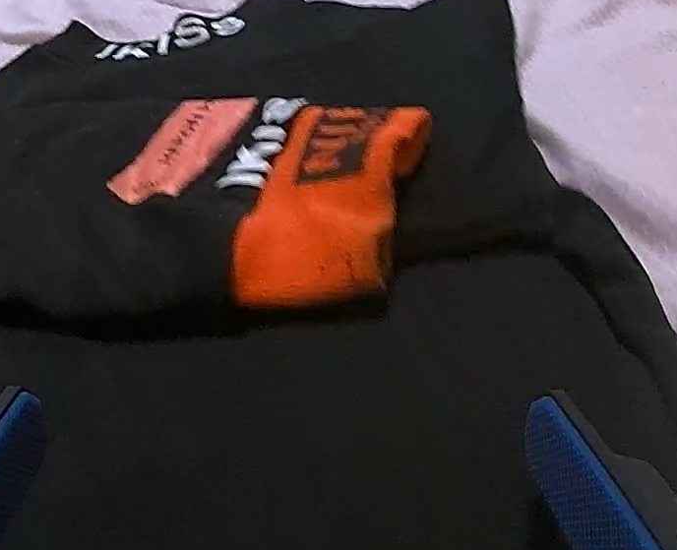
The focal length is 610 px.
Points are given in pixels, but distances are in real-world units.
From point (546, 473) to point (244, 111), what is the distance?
200mm

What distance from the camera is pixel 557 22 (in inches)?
11.56

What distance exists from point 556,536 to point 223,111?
0.214 metres

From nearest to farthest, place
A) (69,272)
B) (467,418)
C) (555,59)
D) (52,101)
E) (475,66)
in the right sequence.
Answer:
(467,418) < (69,272) < (475,66) < (555,59) < (52,101)

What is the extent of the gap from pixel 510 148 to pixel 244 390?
12.7 centimetres

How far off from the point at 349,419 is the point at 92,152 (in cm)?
17.9

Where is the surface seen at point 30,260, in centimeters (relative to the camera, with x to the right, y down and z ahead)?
(-11.4, -0.4, 20.4)

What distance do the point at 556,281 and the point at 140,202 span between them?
0.495 ft

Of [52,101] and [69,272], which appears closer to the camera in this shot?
[69,272]

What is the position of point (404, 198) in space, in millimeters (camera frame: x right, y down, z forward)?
(23, -26, 204)

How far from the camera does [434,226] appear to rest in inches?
7.72

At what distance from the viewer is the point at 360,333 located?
175mm

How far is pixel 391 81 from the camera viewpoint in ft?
0.841

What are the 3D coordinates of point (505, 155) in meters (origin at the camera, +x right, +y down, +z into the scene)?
(0.061, -0.042, 0.211)

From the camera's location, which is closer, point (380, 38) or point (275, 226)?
point (275, 226)

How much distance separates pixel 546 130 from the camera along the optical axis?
0.741 feet

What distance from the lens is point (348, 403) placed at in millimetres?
158

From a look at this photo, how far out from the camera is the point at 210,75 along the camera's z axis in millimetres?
290

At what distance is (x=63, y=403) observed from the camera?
0.548 feet

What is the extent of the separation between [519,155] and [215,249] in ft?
0.367

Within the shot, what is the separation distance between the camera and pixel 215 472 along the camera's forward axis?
5.82 inches

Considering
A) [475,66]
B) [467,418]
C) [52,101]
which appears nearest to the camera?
[467,418]

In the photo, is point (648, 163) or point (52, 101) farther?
point (52, 101)
